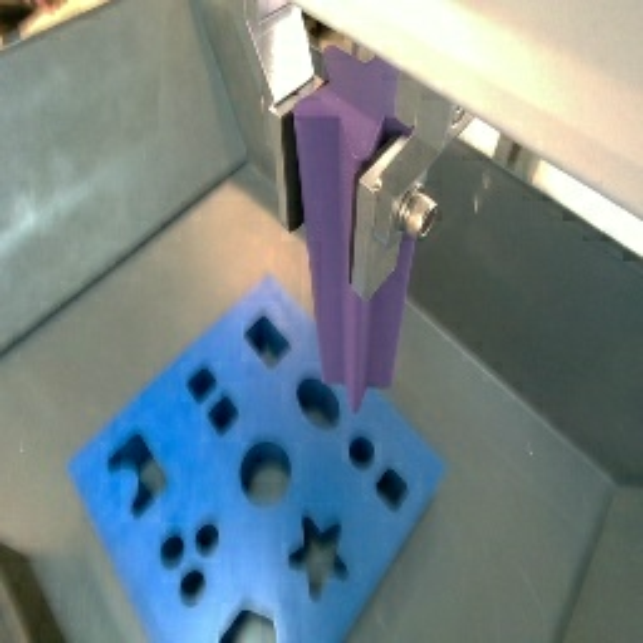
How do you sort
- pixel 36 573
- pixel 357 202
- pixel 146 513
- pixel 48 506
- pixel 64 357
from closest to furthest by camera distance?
pixel 357 202, pixel 146 513, pixel 36 573, pixel 48 506, pixel 64 357

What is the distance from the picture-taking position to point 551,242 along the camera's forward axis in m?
0.320

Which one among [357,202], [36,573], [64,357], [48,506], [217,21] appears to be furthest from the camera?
[217,21]

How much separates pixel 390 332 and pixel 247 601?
199 mm

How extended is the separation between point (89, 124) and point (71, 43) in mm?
62

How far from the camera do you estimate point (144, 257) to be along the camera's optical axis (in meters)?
0.491

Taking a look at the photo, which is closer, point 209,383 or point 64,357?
point 209,383

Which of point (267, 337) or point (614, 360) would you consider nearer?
point (614, 360)

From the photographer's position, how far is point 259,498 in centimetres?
35.8

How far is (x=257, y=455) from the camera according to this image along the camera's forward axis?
35.2cm

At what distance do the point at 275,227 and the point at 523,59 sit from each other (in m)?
0.467

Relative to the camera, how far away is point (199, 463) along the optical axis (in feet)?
1.077

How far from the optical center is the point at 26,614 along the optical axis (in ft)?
0.927

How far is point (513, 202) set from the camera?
327 mm

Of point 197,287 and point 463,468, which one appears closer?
point 463,468

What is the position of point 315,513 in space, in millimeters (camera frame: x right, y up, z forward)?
(1, -115, 312)

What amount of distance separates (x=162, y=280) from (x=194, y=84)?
20.1 centimetres

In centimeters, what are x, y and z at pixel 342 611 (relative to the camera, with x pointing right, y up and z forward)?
(2.1, -15.8, 28.2)

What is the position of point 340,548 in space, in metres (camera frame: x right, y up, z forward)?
(0.020, -0.132, 0.301)

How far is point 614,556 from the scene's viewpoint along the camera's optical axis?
32.8 cm

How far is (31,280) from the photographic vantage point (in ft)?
1.430

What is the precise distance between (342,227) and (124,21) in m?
0.450

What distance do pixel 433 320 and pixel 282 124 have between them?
36.2 cm
